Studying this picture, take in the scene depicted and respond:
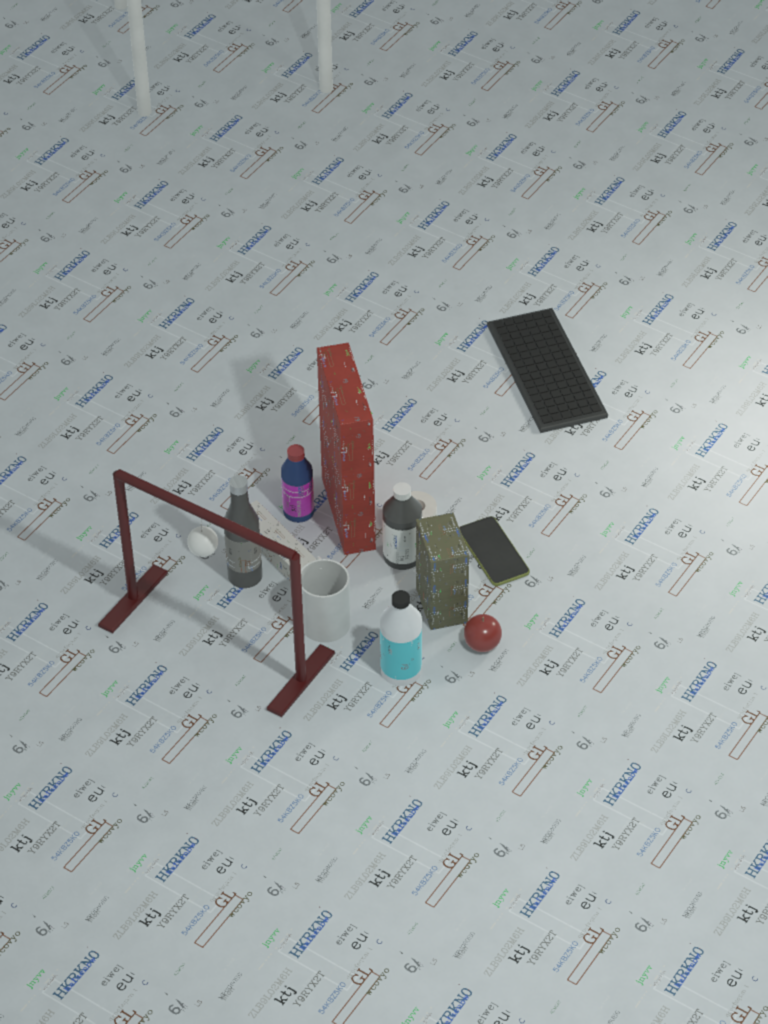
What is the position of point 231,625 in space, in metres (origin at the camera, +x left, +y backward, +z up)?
(0.257, -4.305, -0.191)

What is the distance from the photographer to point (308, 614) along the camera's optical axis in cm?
423.9

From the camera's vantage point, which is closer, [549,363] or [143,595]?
[143,595]

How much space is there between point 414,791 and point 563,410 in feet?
2.915

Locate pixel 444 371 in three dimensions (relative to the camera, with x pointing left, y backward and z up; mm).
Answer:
(-112, -4726, 260)

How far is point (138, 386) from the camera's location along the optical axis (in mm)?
4707

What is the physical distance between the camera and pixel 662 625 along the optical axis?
4.296 meters

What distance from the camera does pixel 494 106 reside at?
5.268 meters

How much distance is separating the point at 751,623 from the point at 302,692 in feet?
2.510

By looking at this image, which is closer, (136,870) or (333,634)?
(136,870)

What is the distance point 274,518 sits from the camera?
441.6 cm

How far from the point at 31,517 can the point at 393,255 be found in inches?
36.94

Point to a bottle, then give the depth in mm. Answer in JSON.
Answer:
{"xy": [297, 485], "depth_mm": 4398}

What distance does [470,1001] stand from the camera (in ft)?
12.450

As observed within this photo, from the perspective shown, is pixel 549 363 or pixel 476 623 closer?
pixel 476 623

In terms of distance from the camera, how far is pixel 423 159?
202.82 inches

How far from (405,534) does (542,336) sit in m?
0.631

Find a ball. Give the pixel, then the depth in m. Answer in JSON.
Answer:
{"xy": [202, 541], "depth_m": 4.088}

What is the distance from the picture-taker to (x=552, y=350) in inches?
186.49
